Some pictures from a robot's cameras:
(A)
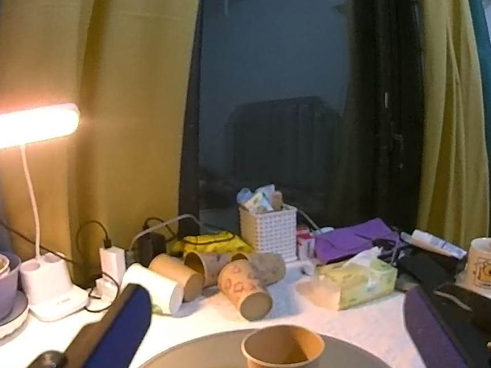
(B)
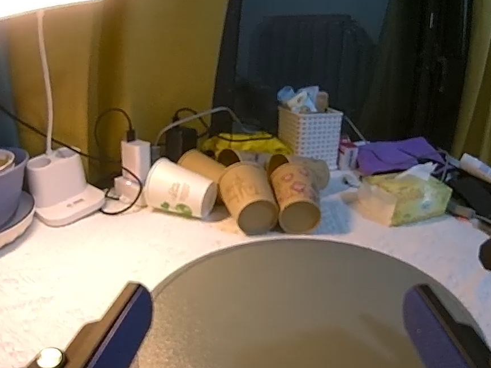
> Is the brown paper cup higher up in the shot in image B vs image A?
yes
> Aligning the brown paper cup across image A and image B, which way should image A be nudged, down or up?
up
